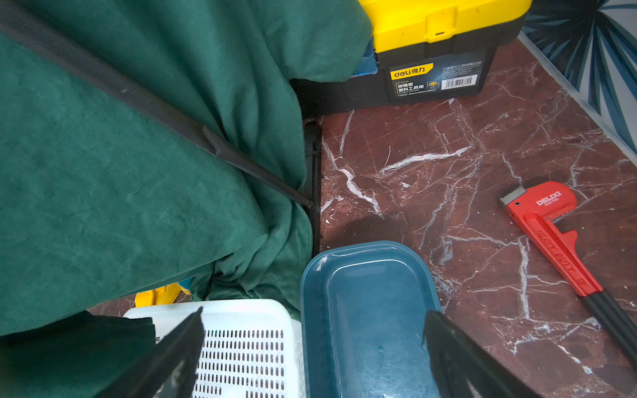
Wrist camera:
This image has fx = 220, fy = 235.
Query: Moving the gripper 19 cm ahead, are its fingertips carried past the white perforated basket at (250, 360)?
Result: yes
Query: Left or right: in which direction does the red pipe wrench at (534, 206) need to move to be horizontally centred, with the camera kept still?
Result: left
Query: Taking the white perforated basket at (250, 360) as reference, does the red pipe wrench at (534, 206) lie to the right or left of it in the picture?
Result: right
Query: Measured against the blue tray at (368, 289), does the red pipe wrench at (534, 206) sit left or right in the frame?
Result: right
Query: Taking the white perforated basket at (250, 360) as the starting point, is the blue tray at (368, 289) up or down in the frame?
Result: up
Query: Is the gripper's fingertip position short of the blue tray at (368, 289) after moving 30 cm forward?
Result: no
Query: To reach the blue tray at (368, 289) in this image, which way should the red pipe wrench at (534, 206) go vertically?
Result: down
